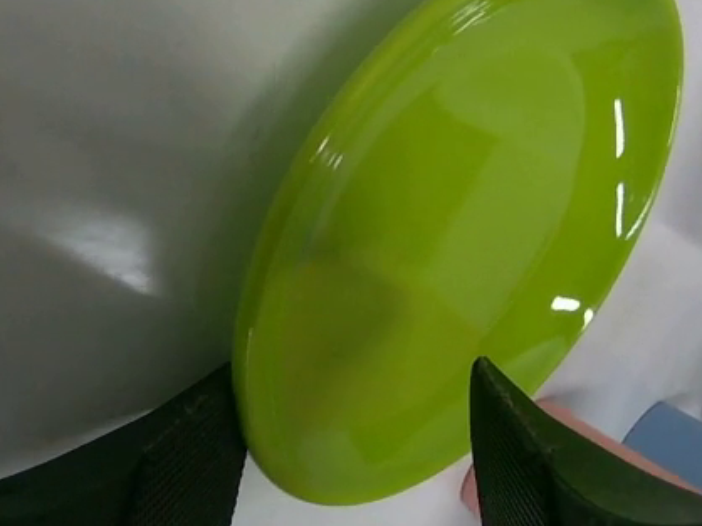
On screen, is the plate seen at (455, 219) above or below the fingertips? above
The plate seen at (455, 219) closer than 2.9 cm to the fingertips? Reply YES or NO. NO
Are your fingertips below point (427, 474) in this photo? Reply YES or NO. NO
